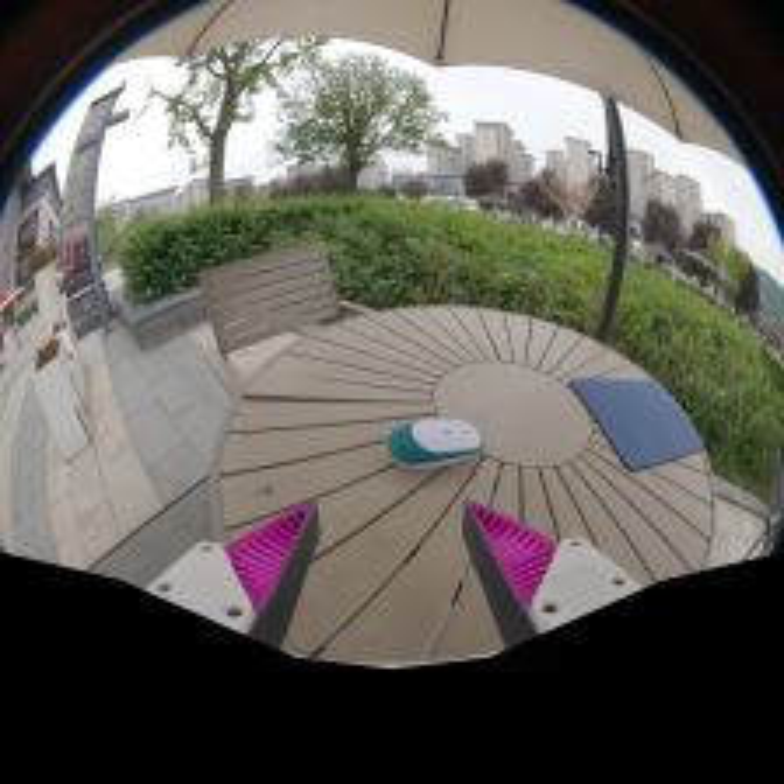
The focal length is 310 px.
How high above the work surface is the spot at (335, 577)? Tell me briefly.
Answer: Relative to the work surface, the height of the spot at (335, 577) is 0.0 cm.
